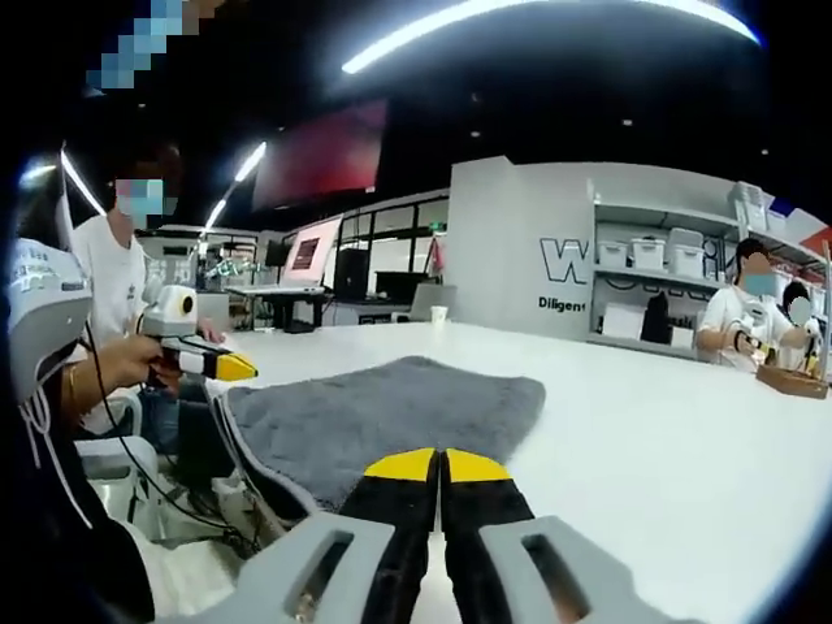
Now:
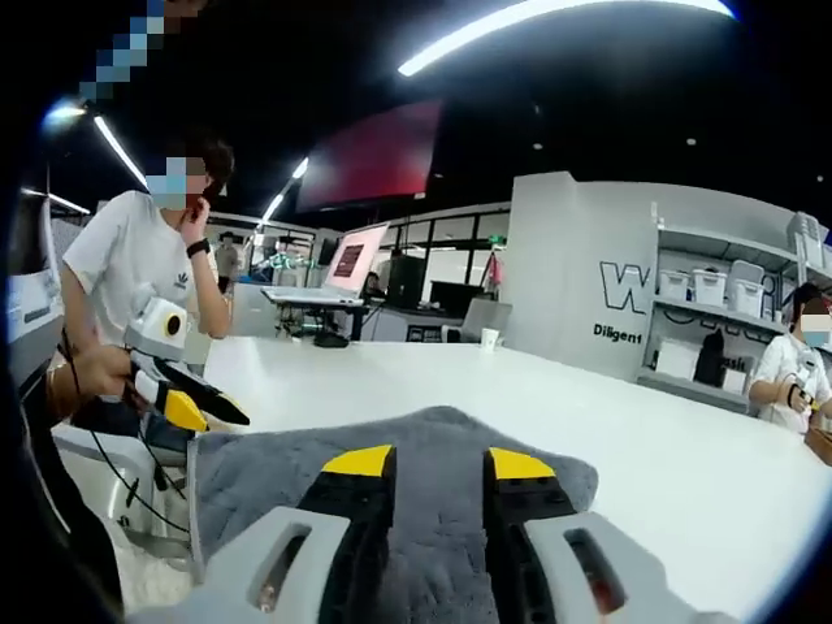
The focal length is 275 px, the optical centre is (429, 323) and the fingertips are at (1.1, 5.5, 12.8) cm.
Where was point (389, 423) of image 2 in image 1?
[372, 369]
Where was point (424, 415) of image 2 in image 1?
[400, 362]
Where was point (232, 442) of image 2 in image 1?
[252, 393]
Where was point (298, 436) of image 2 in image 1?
[303, 385]
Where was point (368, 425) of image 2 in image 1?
[356, 372]
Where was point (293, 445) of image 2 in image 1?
[303, 390]
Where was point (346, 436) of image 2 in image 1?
[343, 379]
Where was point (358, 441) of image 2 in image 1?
[352, 383]
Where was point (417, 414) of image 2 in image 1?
[394, 362]
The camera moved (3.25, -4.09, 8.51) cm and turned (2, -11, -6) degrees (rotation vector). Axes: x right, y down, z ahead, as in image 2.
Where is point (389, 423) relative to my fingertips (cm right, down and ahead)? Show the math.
Same point in image 1: (372, 369)
Lens distortion: too large to triangulate
Estimated depth ≈ 31.6 cm
Right of the camera ≈ -4.9 cm
Down from the camera ≈ 12.1 cm
Offset = (right, down, depth) - fingertips = (-4.9, 12.1, 31.6) - (1.1, 5.5, 12.8) = (-6.0, 6.6, 18.8) cm
Between the fingers? no
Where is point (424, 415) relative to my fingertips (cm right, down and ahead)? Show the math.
Same point in image 1: (400, 362)
Lens distortion: too large to triangulate
Estimated depth ≈ 34.0 cm
Right of the camera ≈ -0.7 cm
Down from the camera ≈ 11.8 cm
Offset = (right, down, depth) - fingertips = (-0.7, 11.8, 34.0) - (1.1, 5.5, 12.8) = (-1.8, 6.3, 21.2) cm
Between the fingers? no
